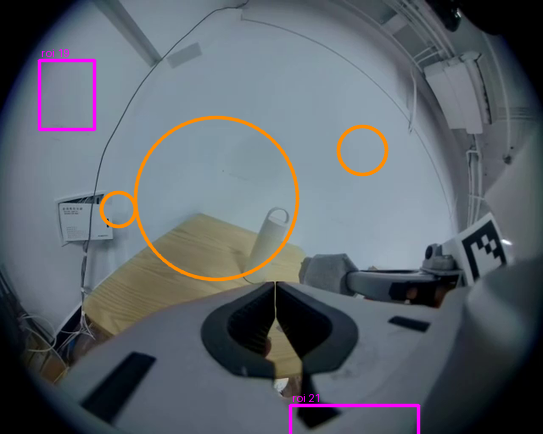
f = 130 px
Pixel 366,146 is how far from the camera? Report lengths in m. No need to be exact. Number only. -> 0.66
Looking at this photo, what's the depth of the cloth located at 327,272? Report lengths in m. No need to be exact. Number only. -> 0.17
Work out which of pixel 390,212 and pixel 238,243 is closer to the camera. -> pixel 238,243
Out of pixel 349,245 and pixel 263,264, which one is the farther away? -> pixel 349,245
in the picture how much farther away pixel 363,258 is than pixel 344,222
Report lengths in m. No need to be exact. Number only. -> 0.13
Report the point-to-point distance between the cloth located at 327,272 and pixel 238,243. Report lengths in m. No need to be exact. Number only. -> 0.40
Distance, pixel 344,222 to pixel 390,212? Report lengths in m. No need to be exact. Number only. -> 0.51
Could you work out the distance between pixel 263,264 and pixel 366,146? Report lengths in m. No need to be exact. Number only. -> 0.94
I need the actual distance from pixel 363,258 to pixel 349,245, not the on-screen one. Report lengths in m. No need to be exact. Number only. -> 0.25
